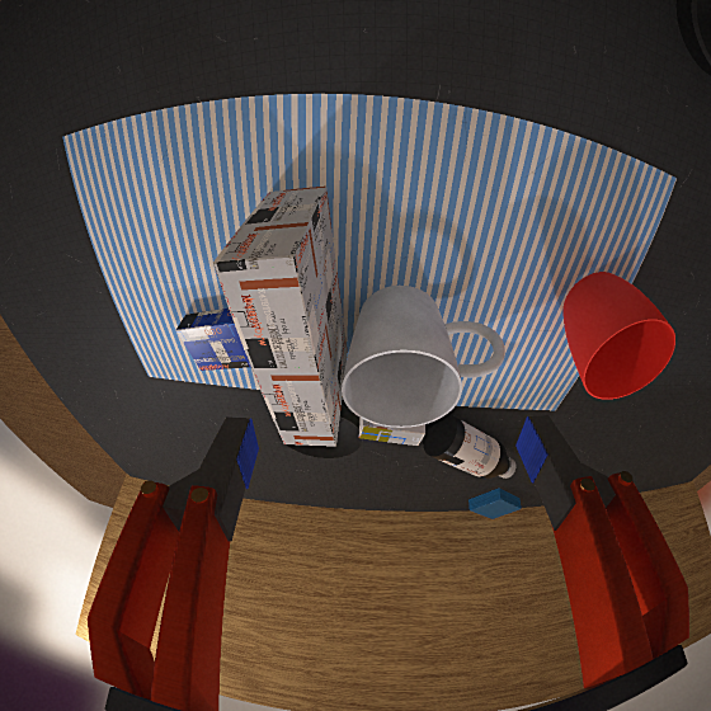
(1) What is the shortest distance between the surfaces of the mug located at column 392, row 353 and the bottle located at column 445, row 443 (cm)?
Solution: 10.7 cm.
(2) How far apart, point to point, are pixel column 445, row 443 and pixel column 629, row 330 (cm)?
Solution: 23.6 cm.
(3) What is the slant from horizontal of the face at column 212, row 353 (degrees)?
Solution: 0 degrees.
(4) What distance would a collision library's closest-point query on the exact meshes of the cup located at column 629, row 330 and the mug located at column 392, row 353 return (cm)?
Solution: 6.3 cm.
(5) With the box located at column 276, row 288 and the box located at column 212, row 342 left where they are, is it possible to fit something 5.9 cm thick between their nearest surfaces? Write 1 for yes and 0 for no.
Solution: 0
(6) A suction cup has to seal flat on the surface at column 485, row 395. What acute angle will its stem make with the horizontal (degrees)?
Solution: 90 degrees.
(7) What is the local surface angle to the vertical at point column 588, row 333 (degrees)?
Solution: 2 degrees.
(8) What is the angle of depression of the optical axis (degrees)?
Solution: 45 degrees.
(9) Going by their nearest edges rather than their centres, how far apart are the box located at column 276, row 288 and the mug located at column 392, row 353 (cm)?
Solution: 0.7 cm.
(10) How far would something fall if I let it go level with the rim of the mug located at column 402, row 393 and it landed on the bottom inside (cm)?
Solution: 8.0 cm.
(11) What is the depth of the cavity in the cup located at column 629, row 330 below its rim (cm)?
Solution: 7.5 cm.
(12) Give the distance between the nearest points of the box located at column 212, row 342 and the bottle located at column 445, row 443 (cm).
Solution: 21.5 cm.
